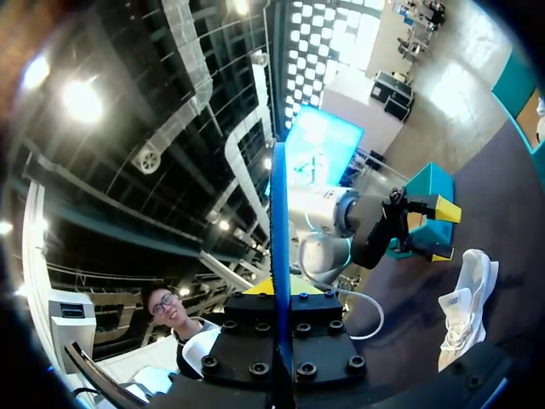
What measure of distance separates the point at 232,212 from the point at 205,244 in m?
1.636

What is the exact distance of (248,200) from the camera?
7168 millimetres

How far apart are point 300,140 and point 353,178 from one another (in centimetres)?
561.7

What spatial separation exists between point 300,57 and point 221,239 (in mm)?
7875

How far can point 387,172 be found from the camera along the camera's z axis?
4198mm

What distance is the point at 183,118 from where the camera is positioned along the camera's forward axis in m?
3.303

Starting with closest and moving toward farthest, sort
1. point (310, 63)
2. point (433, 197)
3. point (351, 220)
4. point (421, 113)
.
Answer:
point (433, 197), point (351, 220), point (421, 113), point (310, 63)

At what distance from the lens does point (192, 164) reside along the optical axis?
15.147 feet

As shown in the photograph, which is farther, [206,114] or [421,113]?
[206,114]

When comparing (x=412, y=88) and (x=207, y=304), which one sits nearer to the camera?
(x=412, y=88)

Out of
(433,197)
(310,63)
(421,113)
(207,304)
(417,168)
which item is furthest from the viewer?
(207,304)

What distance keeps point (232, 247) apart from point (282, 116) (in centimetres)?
593.5

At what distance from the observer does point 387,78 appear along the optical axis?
391.8cm

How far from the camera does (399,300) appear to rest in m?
0.522

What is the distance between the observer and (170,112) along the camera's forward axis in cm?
300.6

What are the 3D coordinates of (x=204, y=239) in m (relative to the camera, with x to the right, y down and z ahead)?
(-2.984, 1.098, 6.194)

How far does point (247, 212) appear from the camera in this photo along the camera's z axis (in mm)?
7467

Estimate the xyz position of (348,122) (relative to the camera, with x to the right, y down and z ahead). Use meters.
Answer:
(0.583, -0.794, 1.422)

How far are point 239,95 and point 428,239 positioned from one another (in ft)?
19.785

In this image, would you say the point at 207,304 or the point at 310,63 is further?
the point at 207,304

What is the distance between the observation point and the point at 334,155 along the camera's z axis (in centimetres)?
157.0

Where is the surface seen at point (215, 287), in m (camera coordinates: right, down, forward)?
(-2.933, 3.285, 6.666)

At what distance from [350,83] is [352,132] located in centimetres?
486.1
